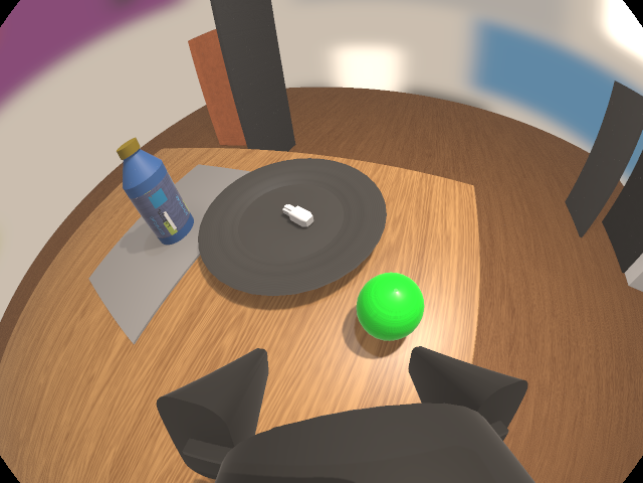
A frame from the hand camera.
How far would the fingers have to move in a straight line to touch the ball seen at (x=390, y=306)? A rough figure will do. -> Approximately 8 centimetres.
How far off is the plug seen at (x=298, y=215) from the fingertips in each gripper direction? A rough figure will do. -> Left 3 centimetres; up 6 centimetres; forward 20 centimetres.
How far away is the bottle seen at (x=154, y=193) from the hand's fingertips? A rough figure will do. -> Approximately 28 centimetres.
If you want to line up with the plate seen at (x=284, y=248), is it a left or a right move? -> Left.
